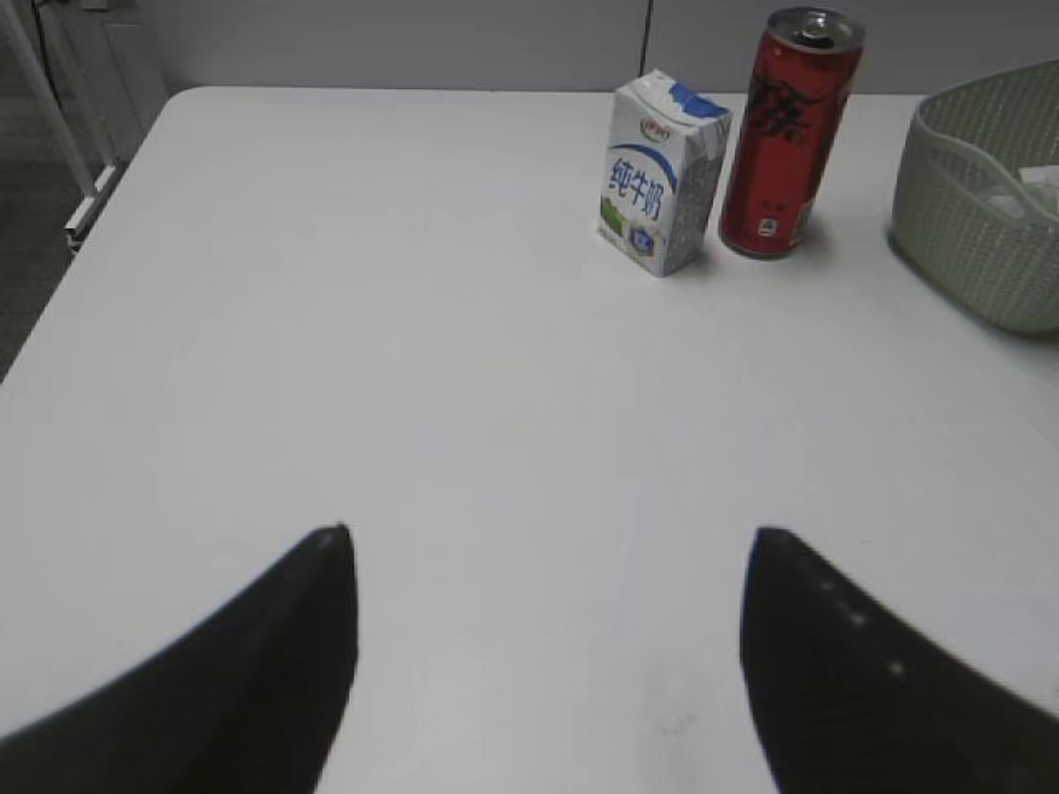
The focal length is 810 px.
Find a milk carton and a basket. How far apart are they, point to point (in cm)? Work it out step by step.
Milk carton: at (667, 131), depth ≈ 44.4 cm
Basket: at (980, 232), depth ≈ 45.8 cm
Difference across the image ≈ 18.4 cm
Depth difference = 45.8 - 44.4 = 1.4 cm
Straight-line distance = √(difference across the image² + depth difference²) = √(18.4² + 1.4²) = 18.5 cm
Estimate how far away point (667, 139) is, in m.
0.446
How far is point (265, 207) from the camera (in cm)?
55.6
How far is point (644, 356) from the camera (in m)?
0.464
